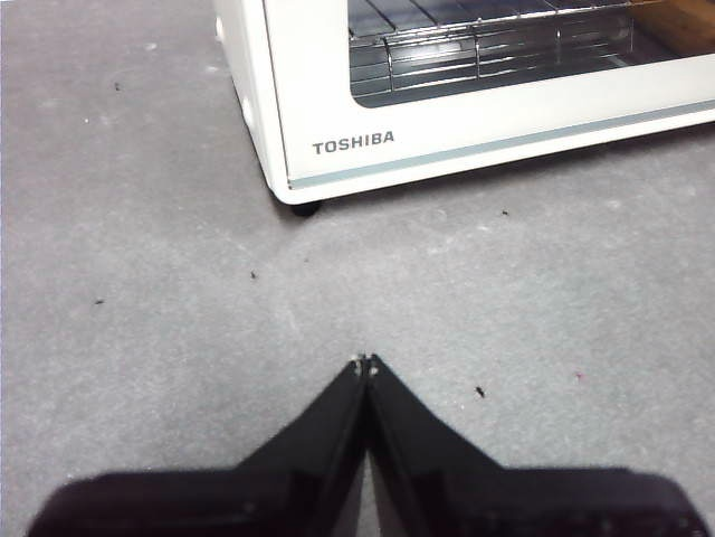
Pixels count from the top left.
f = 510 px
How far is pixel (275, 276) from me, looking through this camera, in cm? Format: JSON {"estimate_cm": 24.9}
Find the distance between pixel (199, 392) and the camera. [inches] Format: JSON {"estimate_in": 8.0}
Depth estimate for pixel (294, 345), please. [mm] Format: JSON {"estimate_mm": 220}
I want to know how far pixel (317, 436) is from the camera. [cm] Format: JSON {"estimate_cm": 8.8}
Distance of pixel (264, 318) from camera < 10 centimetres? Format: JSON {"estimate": false}
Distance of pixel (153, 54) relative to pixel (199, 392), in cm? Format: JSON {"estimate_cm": 35.9}
